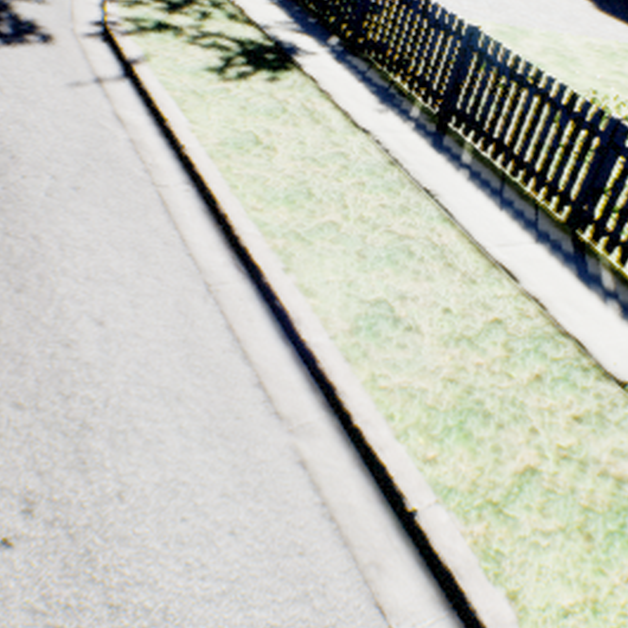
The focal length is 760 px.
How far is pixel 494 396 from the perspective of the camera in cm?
508

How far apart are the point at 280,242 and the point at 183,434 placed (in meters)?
1.93

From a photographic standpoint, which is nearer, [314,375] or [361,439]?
[361,439]

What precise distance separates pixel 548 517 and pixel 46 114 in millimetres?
5338

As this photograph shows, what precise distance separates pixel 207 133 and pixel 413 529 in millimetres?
4307

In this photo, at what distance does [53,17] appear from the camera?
884 cm

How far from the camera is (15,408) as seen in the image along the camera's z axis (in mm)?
4401

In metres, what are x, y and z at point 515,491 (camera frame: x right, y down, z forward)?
(1.16, 0.97, 4.48)

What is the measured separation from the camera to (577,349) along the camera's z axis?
18.7 ft

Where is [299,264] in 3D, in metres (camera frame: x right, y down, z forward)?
(-0.08, -0.40, 5.80)

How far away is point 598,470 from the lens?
4.75m

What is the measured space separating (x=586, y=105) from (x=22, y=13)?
6.37 meters

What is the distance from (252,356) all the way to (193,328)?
43cm

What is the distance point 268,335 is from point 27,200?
2111 millimetres

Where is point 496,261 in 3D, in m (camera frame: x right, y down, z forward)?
(1.59, -0.46, 6.50)

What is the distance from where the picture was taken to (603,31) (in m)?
17.2

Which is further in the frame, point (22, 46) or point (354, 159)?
point (22, 46)

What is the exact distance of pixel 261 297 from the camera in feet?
18.3

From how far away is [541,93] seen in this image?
761 cm

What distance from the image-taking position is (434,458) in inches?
179

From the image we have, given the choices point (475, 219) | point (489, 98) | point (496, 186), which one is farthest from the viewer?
point (489, 98)

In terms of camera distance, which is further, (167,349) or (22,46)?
(22,46)

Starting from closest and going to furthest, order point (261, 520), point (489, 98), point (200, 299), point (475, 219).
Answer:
point (261, 520), point (200, 299), point (475, 219), point (489, 98)
